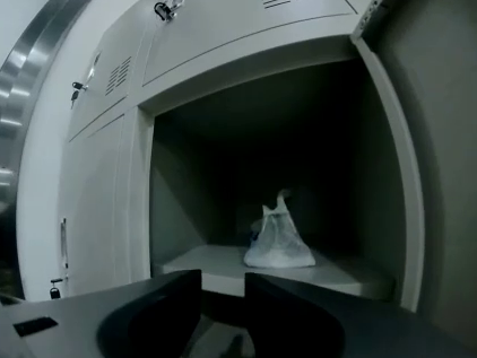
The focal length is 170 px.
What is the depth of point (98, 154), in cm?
22.8
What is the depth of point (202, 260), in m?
0.247
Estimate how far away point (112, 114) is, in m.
0.225
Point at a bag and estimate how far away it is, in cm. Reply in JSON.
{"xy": [278, 246], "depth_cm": 19.8}
